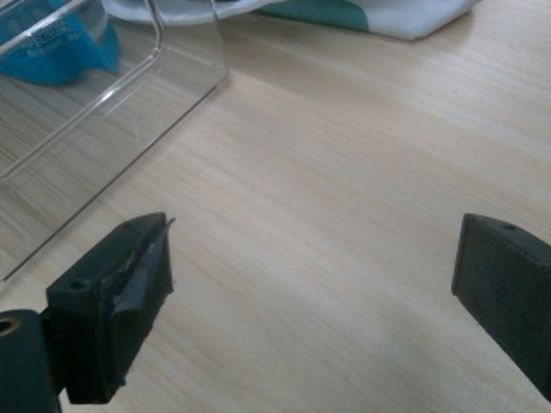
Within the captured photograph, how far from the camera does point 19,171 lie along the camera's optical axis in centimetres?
17.8

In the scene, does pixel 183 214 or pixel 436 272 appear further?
pixel 183 214

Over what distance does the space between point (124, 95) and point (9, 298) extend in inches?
4.39

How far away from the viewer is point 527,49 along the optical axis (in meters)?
0.19

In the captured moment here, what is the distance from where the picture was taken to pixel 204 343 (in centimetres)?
12.9

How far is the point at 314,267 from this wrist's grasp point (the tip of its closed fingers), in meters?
0.03

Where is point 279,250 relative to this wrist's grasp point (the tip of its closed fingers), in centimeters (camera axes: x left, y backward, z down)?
(0.7, -3.2, 1.0)

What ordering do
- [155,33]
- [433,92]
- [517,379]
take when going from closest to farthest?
[517,379] < [433,92] < [155,33]

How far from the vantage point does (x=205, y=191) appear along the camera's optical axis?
0.16 meters

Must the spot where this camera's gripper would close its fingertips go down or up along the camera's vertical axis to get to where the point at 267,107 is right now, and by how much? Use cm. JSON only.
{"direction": "up", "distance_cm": 5.5}

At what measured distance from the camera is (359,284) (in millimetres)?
135

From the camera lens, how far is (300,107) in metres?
0.18

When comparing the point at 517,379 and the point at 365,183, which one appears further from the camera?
the point at 365,183

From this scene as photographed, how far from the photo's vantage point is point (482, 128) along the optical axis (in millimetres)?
167

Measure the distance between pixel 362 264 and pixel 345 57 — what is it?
0.382 feet

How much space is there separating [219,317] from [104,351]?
0.235 feet

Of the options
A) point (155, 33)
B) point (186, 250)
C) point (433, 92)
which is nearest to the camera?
point (186, 250)

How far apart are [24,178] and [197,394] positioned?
0.427 feet

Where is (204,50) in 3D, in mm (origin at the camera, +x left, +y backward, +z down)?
(40, -209, -87)

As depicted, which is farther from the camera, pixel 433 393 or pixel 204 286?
pixel 204 286

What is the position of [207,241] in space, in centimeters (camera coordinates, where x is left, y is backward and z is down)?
(2.7, -14.9, 1.4)

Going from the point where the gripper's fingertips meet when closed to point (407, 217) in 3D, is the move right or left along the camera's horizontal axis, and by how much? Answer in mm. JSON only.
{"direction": "right", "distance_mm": 43}

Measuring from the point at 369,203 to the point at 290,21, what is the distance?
0.425 ft

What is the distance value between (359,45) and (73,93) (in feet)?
0.52

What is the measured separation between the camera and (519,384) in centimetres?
11.4

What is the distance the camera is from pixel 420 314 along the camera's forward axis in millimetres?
128

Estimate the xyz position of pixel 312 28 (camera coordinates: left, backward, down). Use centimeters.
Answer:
(-2.1, -21.3, -10.2)
